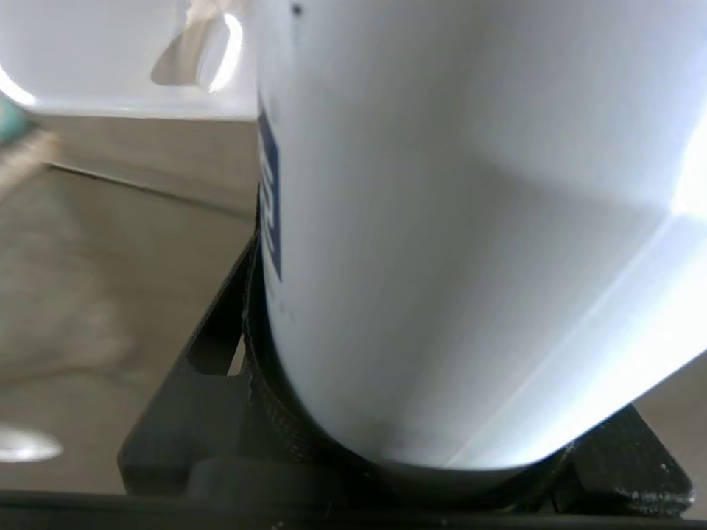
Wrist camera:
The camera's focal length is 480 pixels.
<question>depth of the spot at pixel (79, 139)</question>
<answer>662 mm</answer>
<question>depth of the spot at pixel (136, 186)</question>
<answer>678 mm</answer>
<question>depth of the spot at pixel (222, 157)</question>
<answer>606 mm</answer>
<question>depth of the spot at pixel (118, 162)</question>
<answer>667 mm</answer>
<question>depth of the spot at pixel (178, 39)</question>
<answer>235 mm</answer>
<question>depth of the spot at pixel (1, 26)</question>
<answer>246 mm</answer>
